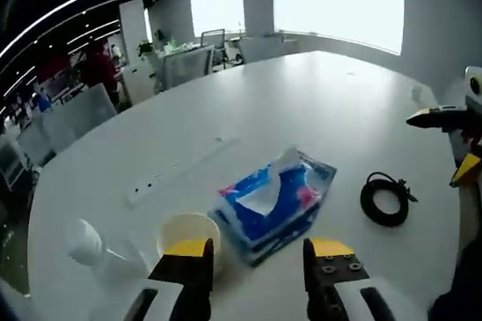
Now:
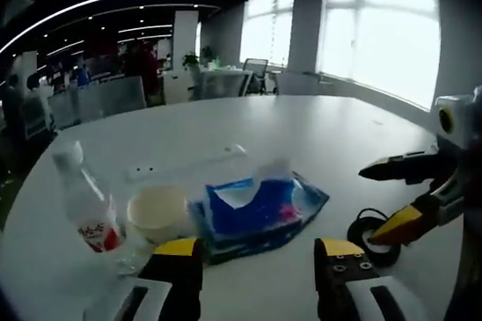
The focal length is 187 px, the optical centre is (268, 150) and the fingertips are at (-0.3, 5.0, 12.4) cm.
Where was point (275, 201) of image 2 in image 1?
[292, 190]
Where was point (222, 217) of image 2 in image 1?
[249, 222]
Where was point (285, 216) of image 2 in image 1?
[304, 202]
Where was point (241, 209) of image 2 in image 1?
[270, 213]
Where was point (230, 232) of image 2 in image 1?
[262, 234]
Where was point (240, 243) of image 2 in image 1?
[272, 240]
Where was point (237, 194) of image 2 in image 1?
[260, 198]
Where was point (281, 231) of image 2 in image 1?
[303, 218]
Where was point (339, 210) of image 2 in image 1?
[346, 180]
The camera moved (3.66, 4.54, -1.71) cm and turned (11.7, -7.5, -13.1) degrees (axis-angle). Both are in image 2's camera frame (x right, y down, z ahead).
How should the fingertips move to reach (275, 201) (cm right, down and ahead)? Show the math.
Same point in image 1: (292, 190)
Lens distortion: small
With the camera's turn undone = (292, 190) rotated by (-11.7, 7.5, 13.1) degrees = (305, 242)
Disparity in y = 242 - 201 = 41 px
Pixels from centre = 242 - 150 = 92 px
Depth = (focal length · move down - pixels from centre · move ahead) / disparity = (187 · 4.54 - 92 · (-1.71)) / 41 = (848.98 - (-157.32)) / 41 = 1006.3 / 41 = 24.5 cm
Right of the camera ≈ 1.0 cm
Down from the camera ≈ 7.0 cm
Offset = (right, down, depth) - fingertips = (1.0, 7.0, 24.5) - (-0.3, 5.0, 12.4) = (1.3, 2.0, 12.1) cm
Between the fingers? no
